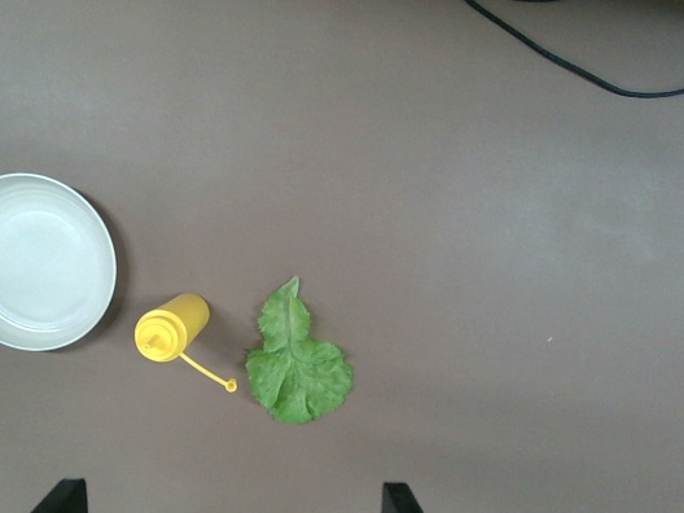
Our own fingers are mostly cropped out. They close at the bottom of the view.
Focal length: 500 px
TCP to the lettuce along tool axis: 407 millimeters
left/right shift for the lettuce: 44 millimeters to the right
